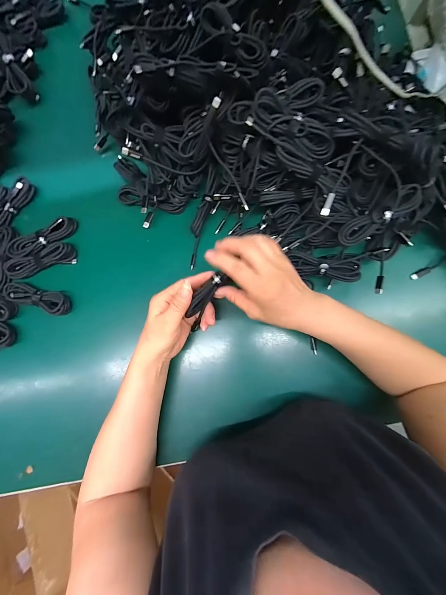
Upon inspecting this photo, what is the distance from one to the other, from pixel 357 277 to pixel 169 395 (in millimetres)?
348

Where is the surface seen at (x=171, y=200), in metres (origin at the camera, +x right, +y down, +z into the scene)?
(-0.084, -0.157, 0.389)

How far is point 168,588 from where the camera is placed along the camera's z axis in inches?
7.26

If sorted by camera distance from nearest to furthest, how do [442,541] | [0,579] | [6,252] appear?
[442,541]
[6,252]
[0,579]

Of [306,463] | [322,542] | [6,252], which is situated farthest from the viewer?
[6,252]

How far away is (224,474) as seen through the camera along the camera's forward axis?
0.25 meters

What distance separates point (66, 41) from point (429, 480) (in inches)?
32.17

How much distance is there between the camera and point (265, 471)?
241 millimetres

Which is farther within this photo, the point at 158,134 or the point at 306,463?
the point at 158,134

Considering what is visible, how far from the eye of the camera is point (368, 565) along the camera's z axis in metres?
0.15

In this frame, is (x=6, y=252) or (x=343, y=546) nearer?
(x=343, y=546)

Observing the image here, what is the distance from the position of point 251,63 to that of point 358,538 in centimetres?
51.8

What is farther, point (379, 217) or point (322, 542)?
point (379, 217)

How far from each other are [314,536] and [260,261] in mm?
229

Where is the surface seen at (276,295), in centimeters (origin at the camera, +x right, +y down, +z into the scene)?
(5.5, -0.2, 24.7)

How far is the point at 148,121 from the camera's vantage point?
13.07 inches

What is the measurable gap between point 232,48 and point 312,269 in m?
0.33

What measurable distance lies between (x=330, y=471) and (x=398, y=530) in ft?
0.19

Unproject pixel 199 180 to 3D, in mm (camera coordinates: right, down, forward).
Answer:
(-38, -185, 378)

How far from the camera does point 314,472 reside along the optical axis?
0.22m

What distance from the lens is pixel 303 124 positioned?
0.938ft

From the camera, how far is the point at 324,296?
0.929ft

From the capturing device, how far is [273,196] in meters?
0.34
